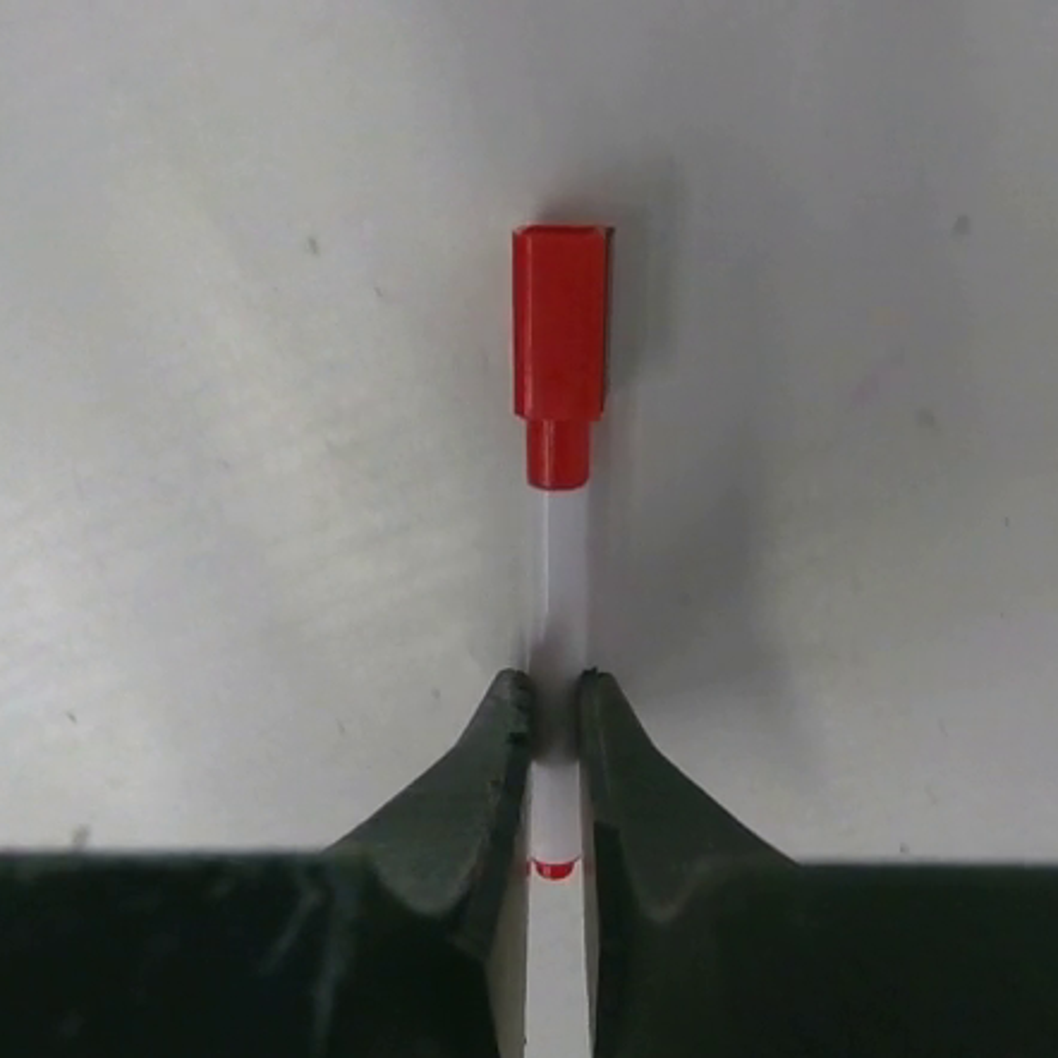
Compared to 2.9 centimeters, is the red cap at pixel (556, 257) wider?
[a] No
[b] Yes
Answer: [a] No
What is the longest measurement of the red cap at pixel (556, 257)?
[a] 1.6 centimeters
[b] 2.4 centimeters
[c] 3.5 centimeters
Answer: [c] 3.5 centimeters
